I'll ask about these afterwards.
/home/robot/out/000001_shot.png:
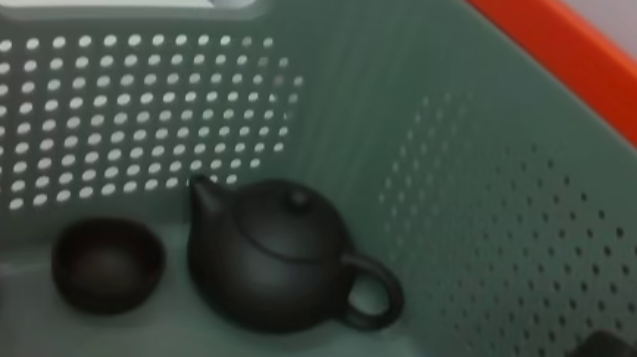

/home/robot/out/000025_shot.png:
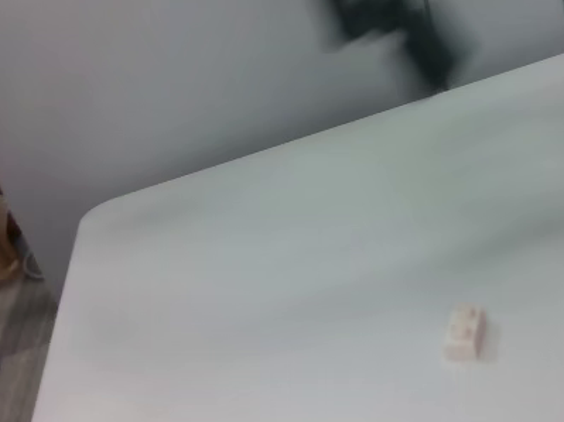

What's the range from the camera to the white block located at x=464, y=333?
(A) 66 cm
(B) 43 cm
B
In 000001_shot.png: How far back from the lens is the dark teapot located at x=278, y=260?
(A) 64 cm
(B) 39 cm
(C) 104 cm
B
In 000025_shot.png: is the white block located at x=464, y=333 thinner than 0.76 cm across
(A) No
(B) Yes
A
